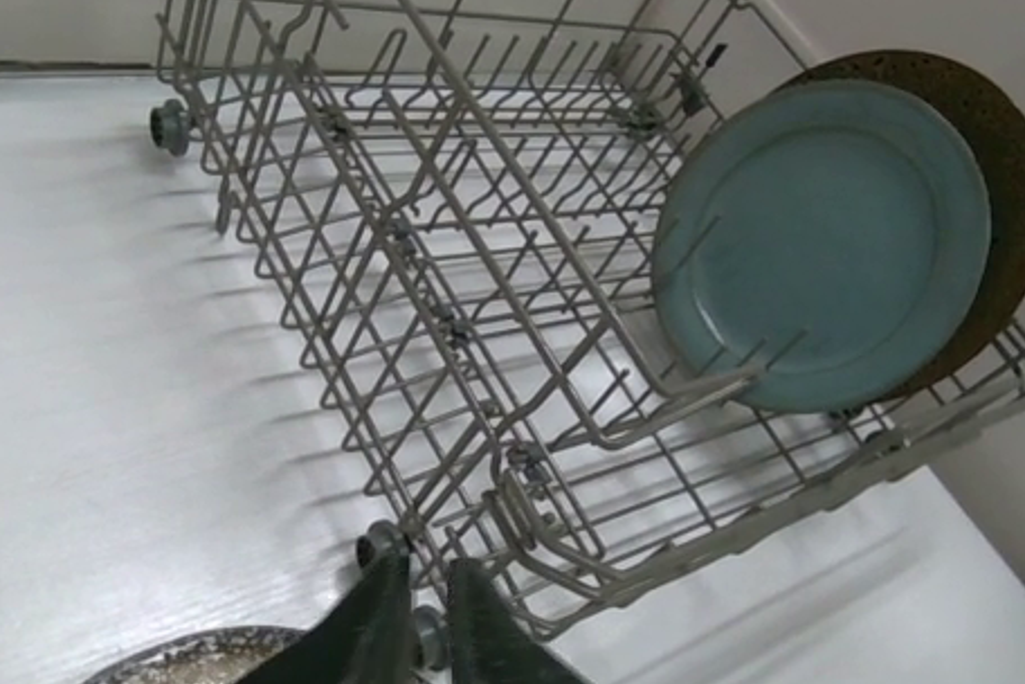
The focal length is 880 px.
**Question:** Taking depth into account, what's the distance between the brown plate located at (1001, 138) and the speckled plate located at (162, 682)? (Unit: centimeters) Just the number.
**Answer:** 57.5

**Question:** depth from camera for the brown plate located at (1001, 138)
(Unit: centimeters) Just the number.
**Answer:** 53.7

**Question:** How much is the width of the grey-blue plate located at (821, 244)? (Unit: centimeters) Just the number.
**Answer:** 21.9

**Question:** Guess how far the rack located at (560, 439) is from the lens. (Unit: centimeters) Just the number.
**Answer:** 55.7

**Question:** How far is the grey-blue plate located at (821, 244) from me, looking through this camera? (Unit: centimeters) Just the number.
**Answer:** 60.1

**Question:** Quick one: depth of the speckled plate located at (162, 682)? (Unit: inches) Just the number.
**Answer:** 15.6

